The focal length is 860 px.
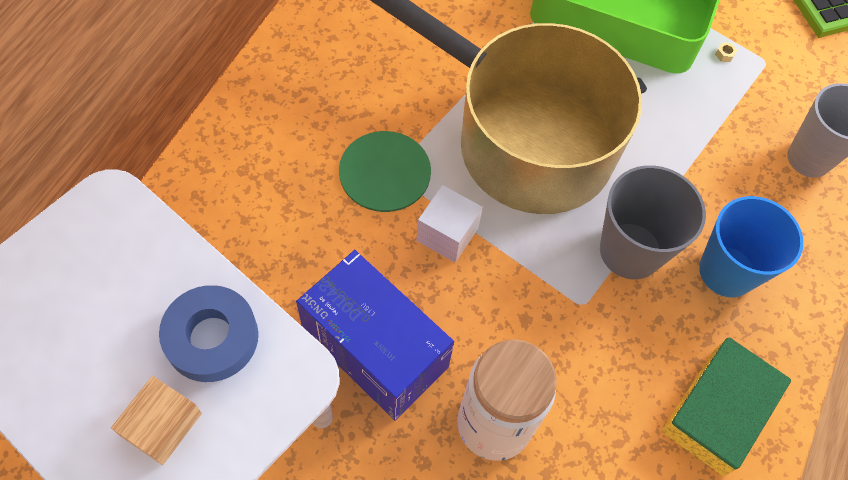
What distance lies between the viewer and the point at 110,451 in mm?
614

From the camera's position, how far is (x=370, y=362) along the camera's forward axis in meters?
0.72

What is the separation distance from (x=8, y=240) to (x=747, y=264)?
0.68m

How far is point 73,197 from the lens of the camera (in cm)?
70.3

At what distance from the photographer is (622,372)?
80.5 cm

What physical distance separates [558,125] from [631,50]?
130 millimetres

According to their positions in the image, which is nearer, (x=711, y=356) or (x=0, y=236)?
(x=711, y=356)

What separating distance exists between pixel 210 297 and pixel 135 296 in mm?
65

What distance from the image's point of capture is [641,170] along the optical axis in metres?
0.80

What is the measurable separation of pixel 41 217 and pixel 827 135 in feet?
2.37

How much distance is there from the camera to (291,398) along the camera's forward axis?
0.64 metres

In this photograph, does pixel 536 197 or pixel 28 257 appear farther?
pixel 536 197

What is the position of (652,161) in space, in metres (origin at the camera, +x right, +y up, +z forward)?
(0.242, 0.083, 0.910)

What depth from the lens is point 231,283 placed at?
0.68 metres

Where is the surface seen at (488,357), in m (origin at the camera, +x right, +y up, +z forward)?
(0.049, -0.090, 0.659)

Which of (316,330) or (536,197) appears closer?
(316,330)

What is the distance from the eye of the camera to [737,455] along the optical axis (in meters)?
0.74
